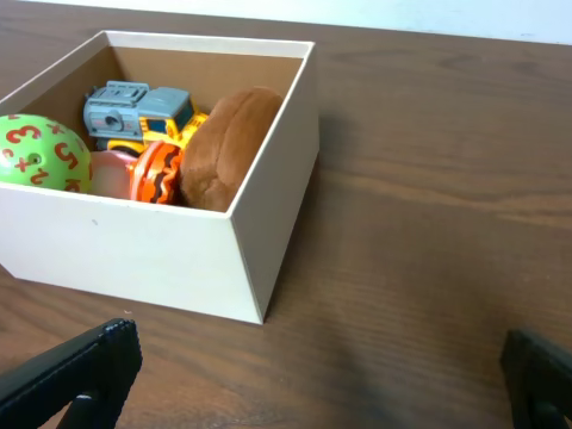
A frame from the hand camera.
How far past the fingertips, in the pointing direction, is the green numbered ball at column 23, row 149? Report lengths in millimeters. 137 mm
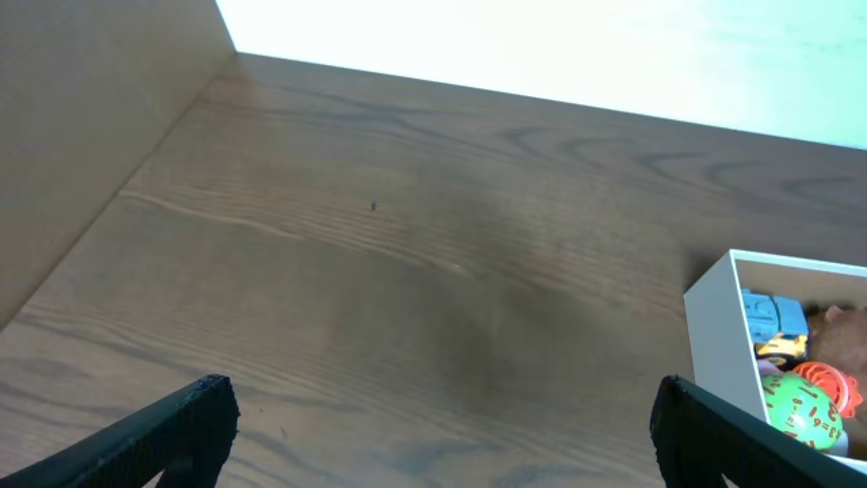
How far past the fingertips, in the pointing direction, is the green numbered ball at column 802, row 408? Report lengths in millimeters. 188 mm
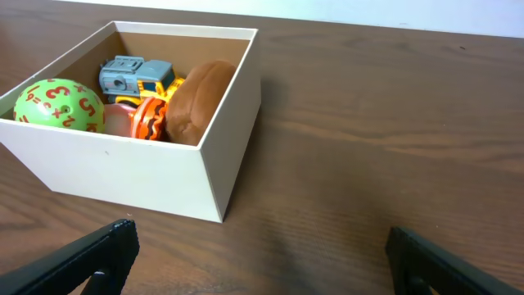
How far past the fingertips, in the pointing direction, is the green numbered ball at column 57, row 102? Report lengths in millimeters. 137 mm
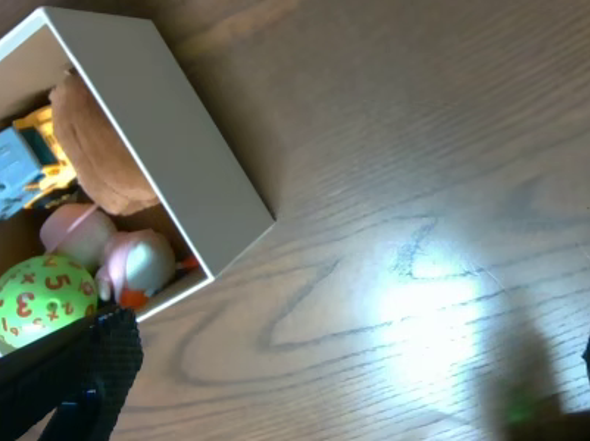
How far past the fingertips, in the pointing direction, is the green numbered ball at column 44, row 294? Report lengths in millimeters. 186 mm
